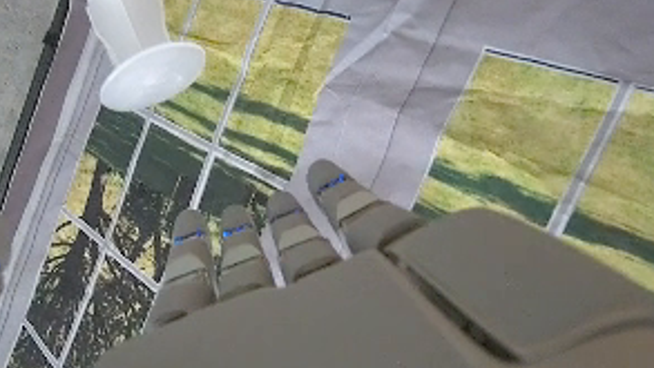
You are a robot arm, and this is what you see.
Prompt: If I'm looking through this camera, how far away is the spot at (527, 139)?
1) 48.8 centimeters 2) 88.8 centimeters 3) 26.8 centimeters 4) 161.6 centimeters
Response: 1)

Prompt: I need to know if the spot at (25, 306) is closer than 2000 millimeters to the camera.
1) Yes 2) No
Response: 1)

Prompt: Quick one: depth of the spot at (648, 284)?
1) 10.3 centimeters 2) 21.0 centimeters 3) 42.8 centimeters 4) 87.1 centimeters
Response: 3)

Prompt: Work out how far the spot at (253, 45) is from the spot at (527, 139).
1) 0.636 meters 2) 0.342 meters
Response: 2)

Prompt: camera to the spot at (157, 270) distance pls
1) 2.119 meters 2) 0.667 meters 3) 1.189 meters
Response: 2)

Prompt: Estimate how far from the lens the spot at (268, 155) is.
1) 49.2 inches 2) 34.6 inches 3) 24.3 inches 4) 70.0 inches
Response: 3)

